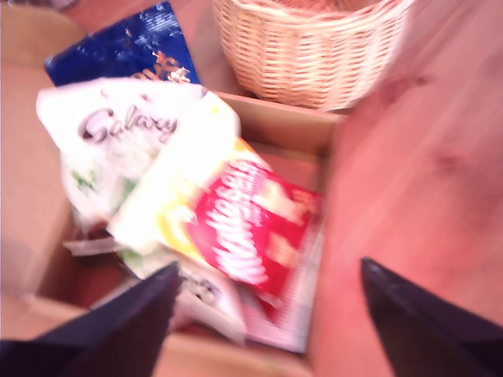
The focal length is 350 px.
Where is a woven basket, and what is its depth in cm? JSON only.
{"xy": [313, 55], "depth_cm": 29.5}
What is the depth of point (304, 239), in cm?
29.2
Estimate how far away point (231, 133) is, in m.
0.288
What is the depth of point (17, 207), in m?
0.283
